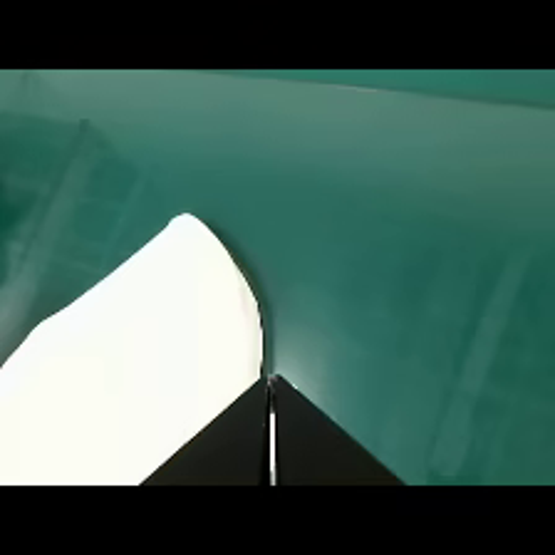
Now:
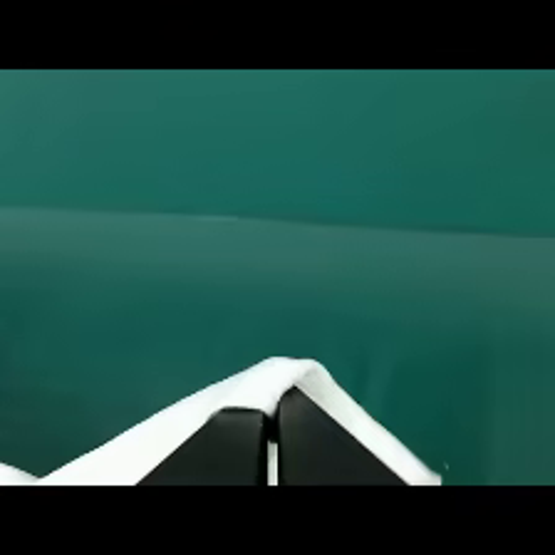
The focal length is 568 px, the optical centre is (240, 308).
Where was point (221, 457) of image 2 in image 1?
on the gripper
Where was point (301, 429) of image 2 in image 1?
on the gripper
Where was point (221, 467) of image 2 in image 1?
on the gripper
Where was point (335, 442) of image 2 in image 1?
on the gripper
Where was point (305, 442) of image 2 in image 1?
on the gripper
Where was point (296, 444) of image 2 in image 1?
on the gripper
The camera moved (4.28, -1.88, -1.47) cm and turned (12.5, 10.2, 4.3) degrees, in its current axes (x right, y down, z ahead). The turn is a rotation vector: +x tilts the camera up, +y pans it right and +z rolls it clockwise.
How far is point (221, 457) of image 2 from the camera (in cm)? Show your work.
In image 1: it moves with the camera, so can't triangulate
Depth by eye ~ 11.4 cm
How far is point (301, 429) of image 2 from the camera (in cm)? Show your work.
In image 1: it moves with the camera, so can't triangulate
Depth by eye ~ 12.9 cm
